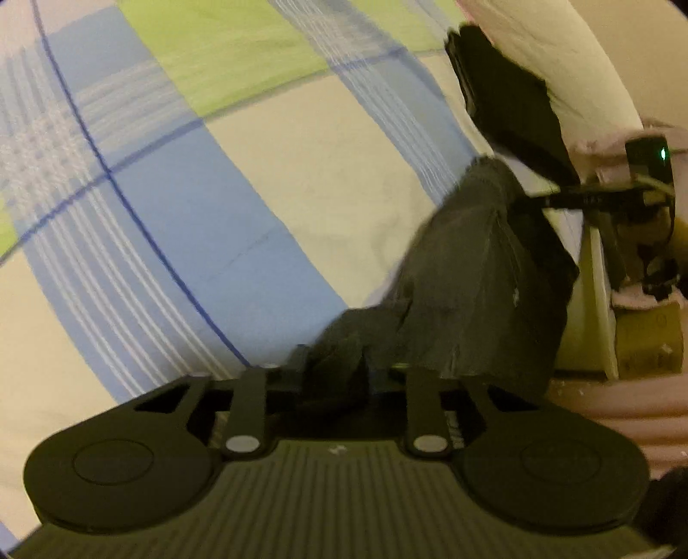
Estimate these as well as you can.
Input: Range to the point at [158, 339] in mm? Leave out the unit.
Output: 138
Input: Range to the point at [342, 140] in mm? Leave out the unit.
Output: 221
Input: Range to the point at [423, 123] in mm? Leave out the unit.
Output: 275
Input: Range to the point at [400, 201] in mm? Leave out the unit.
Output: 237
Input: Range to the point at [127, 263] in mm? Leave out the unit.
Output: 136
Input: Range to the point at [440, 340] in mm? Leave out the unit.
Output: 177
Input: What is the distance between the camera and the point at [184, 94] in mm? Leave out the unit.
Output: 163
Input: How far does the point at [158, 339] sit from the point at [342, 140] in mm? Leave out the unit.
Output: 181
